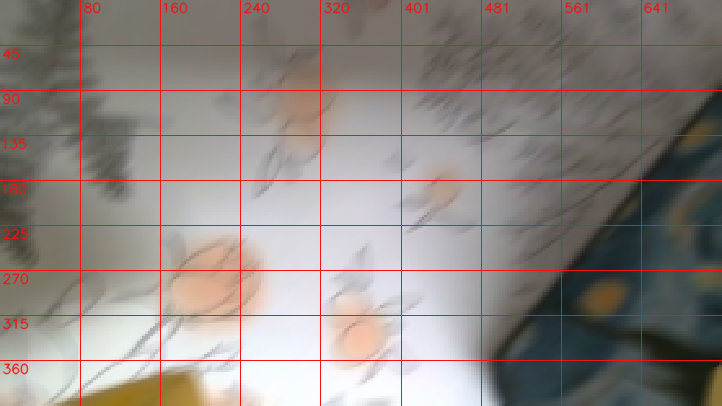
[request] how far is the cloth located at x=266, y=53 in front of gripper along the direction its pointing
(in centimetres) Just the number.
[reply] 5.1
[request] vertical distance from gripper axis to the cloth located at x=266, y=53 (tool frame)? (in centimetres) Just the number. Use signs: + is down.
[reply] -4.4
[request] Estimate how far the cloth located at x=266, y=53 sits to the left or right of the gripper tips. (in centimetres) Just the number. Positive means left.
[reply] 4.0
